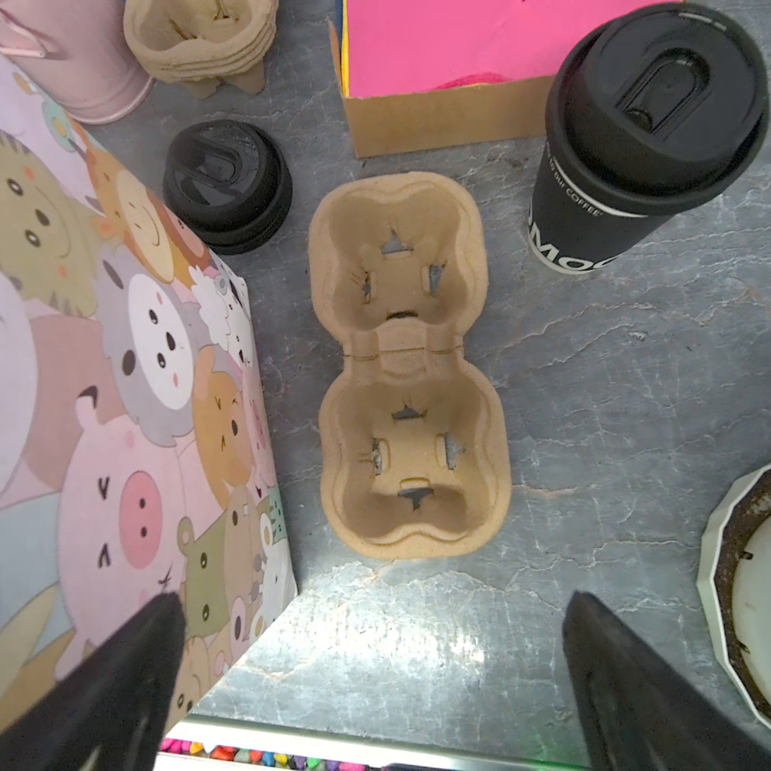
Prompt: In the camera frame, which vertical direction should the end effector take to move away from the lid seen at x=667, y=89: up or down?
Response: down

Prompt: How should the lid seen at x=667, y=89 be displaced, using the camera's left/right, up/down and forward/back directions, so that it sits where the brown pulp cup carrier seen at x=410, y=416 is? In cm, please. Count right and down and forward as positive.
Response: -9.6, +13.6, +10.8

